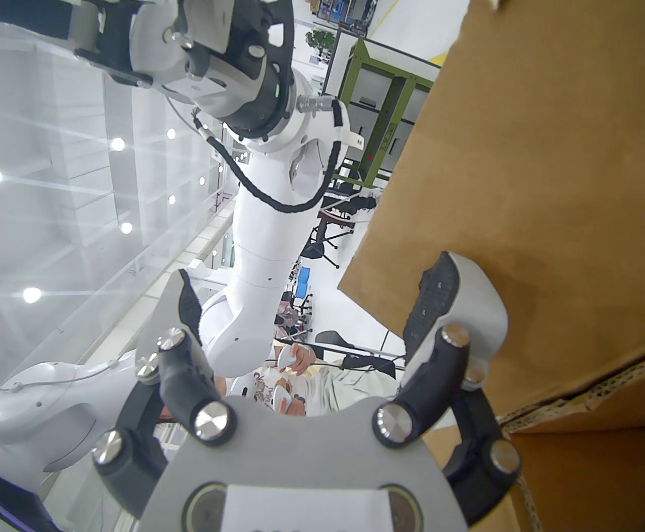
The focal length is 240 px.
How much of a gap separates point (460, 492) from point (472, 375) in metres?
0.031

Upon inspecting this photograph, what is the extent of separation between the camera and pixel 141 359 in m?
0.079

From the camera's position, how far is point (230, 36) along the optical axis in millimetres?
125

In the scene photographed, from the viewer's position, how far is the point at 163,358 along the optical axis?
0.246 ft

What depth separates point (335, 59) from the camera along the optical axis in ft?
4.762

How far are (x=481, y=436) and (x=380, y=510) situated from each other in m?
0.044

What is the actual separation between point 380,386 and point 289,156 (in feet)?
2.461

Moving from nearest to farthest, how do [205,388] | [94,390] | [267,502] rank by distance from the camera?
1. [267,502]
2. [205,388]
3. [94,390]

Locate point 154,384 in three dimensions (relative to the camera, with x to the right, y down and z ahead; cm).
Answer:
(-5.2, 4.2, 7.6)

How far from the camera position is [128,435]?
0.211ft

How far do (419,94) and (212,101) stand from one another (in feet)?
5.425

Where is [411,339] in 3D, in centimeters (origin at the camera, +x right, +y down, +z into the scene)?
(3.8, 3.3, 9.2)

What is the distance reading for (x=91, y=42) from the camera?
119 mm

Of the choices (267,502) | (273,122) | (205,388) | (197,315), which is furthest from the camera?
(273,122)

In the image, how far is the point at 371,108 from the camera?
1465mm

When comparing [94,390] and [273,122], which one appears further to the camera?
[94,390]

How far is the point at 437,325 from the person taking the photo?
0.252 ft

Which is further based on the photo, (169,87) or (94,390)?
(94,390)

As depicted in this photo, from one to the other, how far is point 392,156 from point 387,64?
1.776 ft

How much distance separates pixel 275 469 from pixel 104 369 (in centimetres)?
45.5

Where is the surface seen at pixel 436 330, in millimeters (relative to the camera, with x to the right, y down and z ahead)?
(39, 24, 75)

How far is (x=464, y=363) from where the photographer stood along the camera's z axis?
2.62 inches
